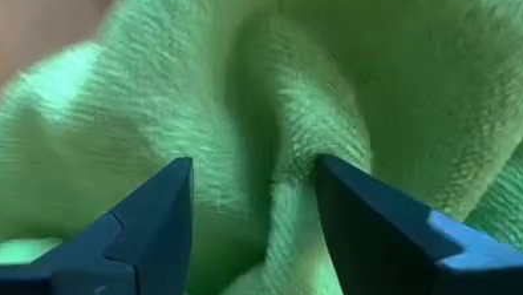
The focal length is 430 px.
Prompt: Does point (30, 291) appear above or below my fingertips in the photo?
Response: below

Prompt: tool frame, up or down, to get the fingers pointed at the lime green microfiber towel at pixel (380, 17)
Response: up

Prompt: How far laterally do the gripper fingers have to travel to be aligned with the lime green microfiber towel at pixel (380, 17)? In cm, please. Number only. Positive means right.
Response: 2.8

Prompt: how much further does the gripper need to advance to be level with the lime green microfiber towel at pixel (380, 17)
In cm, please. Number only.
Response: 0.6

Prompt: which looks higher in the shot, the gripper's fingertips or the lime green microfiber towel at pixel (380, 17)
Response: the lime green microfiber towel at pixel (380, 17)

